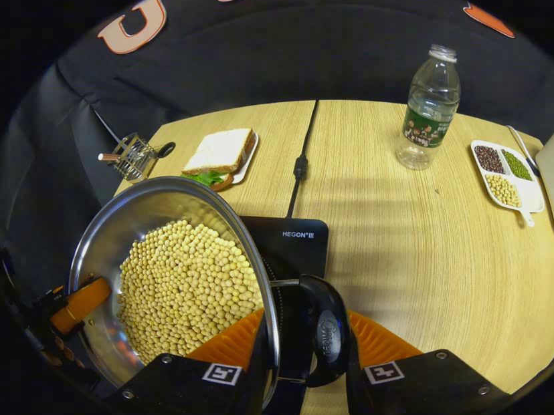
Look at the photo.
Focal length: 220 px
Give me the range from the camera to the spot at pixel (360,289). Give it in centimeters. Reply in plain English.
It's about 21.6cm away.

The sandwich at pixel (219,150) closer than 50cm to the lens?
yes

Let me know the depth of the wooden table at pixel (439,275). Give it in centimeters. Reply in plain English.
19.1cm.

